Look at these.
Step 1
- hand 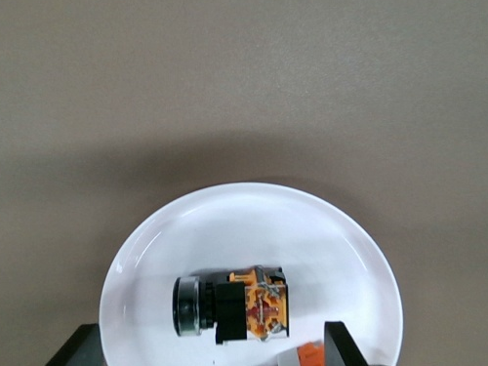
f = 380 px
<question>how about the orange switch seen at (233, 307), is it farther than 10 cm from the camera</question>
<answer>yes</answer>
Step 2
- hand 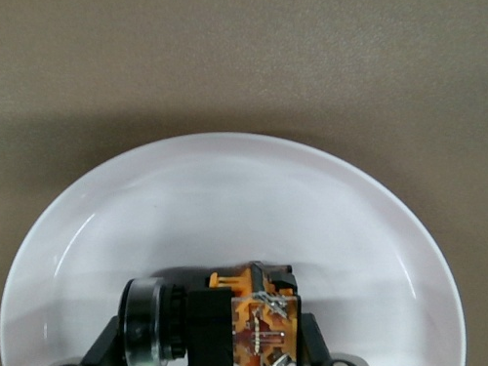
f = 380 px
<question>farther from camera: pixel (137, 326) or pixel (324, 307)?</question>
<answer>pixel (324, 307)</answer>
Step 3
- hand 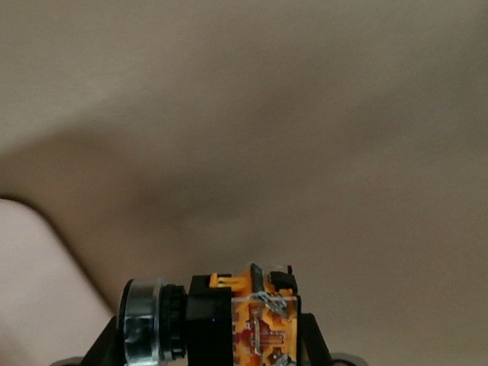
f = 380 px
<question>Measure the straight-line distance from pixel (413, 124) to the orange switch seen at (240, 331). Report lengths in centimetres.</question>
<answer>approx. 18.1 cm</answer>
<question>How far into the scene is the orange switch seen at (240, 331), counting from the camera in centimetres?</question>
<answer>approx. 13.5 cm</answer>
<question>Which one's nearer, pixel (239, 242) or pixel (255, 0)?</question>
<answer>pixel (255, 0)</answer>
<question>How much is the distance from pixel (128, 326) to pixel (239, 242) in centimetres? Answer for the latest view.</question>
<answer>approx. 18.2 cm</answer>
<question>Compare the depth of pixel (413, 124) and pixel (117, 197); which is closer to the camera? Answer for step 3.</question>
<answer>pixel (413, 124)</answer>
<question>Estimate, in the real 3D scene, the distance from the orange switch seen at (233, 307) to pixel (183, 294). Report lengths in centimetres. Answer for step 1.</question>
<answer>approx. 3.0 cm</answer>
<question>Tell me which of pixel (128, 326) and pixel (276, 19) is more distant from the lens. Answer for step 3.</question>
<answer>pixel (276, 19)</answer>
